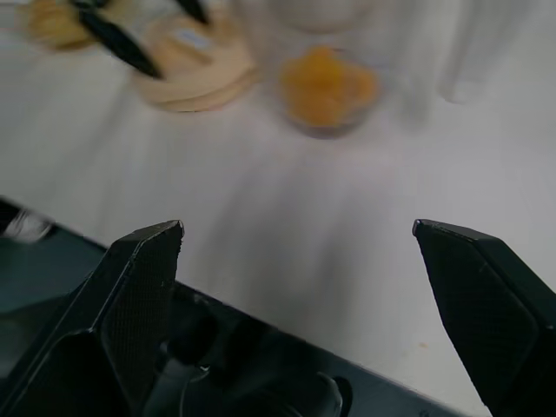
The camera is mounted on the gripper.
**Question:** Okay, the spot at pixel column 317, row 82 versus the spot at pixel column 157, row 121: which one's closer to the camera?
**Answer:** The spot at pixel column 317, row 82

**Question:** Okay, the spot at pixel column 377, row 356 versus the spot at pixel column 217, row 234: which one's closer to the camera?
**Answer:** The spot at pixel column 377, row 356

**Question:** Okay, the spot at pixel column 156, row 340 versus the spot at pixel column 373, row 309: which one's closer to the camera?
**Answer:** The spot at pixel column 156, row 340

